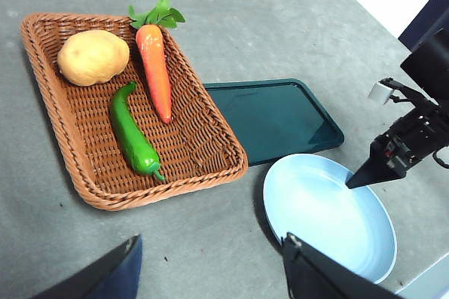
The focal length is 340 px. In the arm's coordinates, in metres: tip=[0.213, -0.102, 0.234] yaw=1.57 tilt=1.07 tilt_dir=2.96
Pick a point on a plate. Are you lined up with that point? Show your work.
Plate: pixel (328, 213)
Spot straight below the gripper: below the image
Gap right in the image ≈ 0.244 m
Gap up in the image ≈ 0.201 m
Image right, in the arm's axes = (cos(yaw), sin(yaw)) = (cos(1.57), sin(1.57)) = (0.001, 1.000)
Image up, in the arm's axes = (-sin(yaw), cos(yaw)) = (-1.000, 0.001)
Move = gap right * image right + gap up * image up = 0.244 * (0.001, 1.000) + 0.201 * (-1.000, 0.001) = (-0.201, 0.244) m
Goal = tip + move = (0.213, -0.102) + (-0.201, 0.244) = (0.012, 0.142) m
Length of the move = sqrt((-0.201)^2 + 0.244^2) = 0.316 m
Lined up (within 0.02 m)? 0.316 >= 0.02, so no
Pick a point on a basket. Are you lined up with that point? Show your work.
Basket: pixel (215, 123)
Spot straight below the gripper: below the image
Gap right in the image ≈ 0.057 m
Gap up in the image ≈ 0.261 m
Image right, in the arm's axes = (cos(yaw), sin(yaw)) = (cos(1.57), sin(1.57)) = (0.001, 1.000)
Image up, in the arm's axes = (-sin(yaw), cos(yaw)) = (-1.000, 0.001)
Move = gap right * image right + gap up * image up = 0.057 * (0.001, 1.000) + 0.261 * (-1.000, 0.001) = (-0.261, 0.057) m
Goal = tip + move = (0.213, -0.102) + (-0.261, 0.057) = (-0.048, -0.045) m
Length of the move = sqrt((-0.261)^2 + 0.057^2) = 0.267 m
Lined up (within 0.02 m)? 0.267 >= 0.02, so no
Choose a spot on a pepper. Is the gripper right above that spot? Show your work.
Pepper: pixel (132, 133)
Spot straight below the gripper: below the image
Gap right in the image ≈ -0.040 m
Gap up in the image ≈ 0.222 m
Image right, in the arm's axes = (cos(yaw), sin(yaw)) = (cos(1.57), sin(1.57)) = (0.001, 1.000)
Image up, in the arm's axes = (-sin(yaw), cos(yaw)) = (-1.000, 0.001)
Move = gap right * image right + gap up * image up = -0.040 * (0.001, 1.000) + 0.222 * (-1.000, 0.001) = (-0.222, -0.040) m
Goal = tip + move = (0.213, -0.102) + (-0.222, -0.040) = (-0.009, -0.142) m
Length of the move = sqrt((-0.222)^2 + (-0.040)^2) = 0.226 m
Lined up (within 0.02 m)? 0.226 >= 0.02, so no
